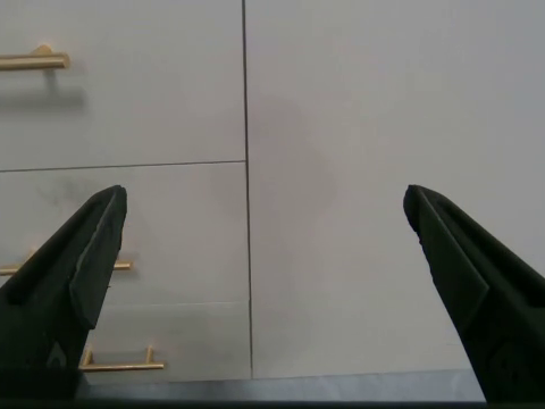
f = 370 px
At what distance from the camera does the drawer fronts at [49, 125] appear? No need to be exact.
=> around 31 cm
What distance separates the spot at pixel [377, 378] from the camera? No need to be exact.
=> around 72 cm
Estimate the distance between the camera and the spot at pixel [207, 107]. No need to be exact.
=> around 32 cm
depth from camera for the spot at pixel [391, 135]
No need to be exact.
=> around 36 cm
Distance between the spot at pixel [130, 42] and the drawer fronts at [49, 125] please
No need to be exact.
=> around 11 cm
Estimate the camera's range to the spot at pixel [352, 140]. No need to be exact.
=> around 36 cm
